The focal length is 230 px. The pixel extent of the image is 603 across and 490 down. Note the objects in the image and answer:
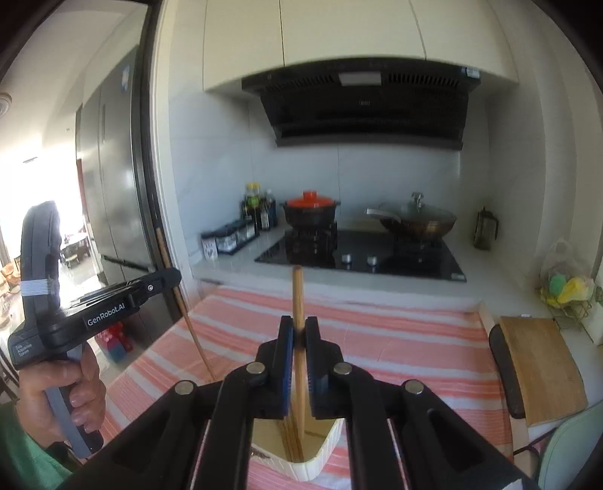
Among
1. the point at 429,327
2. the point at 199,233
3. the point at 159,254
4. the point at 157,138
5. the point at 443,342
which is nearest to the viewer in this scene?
the point at 443,342

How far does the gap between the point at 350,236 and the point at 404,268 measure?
359 millimetres

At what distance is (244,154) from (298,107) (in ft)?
1.336

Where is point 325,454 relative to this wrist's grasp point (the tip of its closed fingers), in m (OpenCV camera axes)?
(0.034, 0.208, 0.085)

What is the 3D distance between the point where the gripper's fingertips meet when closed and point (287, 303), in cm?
55.9

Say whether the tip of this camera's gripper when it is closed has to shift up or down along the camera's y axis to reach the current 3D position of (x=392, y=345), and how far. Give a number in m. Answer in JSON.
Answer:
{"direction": "down", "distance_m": 0.165}

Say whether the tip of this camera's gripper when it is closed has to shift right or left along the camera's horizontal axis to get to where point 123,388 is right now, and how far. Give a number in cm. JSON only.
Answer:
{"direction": "left", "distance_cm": 41.5}

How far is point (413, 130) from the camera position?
2.555 ft

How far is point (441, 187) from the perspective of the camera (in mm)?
912

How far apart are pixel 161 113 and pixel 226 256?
62.7 cm

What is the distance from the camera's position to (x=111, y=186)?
809mm

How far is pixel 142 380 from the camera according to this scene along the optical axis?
40.1cm

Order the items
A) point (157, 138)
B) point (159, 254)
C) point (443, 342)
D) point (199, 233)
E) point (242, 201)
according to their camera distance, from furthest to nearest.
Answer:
1. point (242, 201)
2. point (199, 233)
3. point (159, 254)
4. point (157, 138)
5. point (443, 342)

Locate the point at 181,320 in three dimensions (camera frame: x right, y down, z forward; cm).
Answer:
(-34.6, 18.1, 61.4)

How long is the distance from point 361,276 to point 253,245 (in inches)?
20.21

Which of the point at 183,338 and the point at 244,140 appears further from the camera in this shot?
the point at 244,140

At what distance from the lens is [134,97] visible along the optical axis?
20.99 inches

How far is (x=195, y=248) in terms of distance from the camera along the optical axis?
0.870 m

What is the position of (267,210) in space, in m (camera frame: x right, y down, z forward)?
(-0.157, -0.260, 1.174)

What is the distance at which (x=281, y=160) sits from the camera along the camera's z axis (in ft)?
3.739

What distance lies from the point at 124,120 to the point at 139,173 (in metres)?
0.300

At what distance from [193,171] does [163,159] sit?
6.47 inches

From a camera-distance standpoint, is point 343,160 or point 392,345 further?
point 343,160

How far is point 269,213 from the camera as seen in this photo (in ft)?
3.913

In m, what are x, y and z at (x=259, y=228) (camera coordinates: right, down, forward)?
(-0.195, -0.164, 1.179)

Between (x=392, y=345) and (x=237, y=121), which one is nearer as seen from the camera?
(x=392, y=345)

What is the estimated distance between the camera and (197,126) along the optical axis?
764 millimetres
